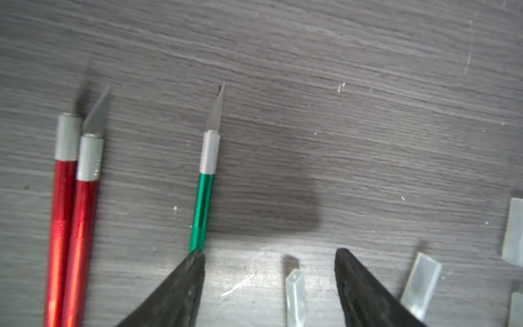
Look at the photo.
[request] Where does the green carving knife sit laterally compared with the fingertips? Use a full sentence.
[reply] To be in line with the green carving knife, the fingertips should slide 0.034 meters to the left.
[request] Tell me how much farther the gripper must advance to line up with the green carving knife. Use a full sentence.
[reply] Measured along the approach axis, the fingertips are short of the green carving knife by 0.012 meters.
[request] For alignment with the loose cap, would you move the gripper left or right? Use a full sentence.
[reply] To reach the loose cap, the hand has to go right.
[request] The green carving knife: how far above or below the gripper axis, as the wrist camera sees it? Use a full sentence.
[reply] To bring the jaws onto the green carving knife vertically in the wrist view, the gripper should travel 0.022 meters up.
